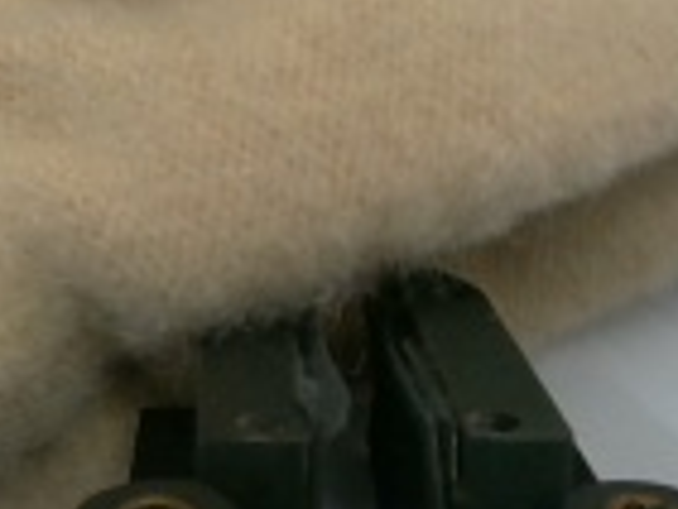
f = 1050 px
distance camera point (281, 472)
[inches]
approximately 2.9 in

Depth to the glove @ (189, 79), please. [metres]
approximately 0.089 m

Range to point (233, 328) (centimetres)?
approximately 9.0 cm

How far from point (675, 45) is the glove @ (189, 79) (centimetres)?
approximately 4.3 cm

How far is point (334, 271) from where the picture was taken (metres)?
approximately 0.090 m

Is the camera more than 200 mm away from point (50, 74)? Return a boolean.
false

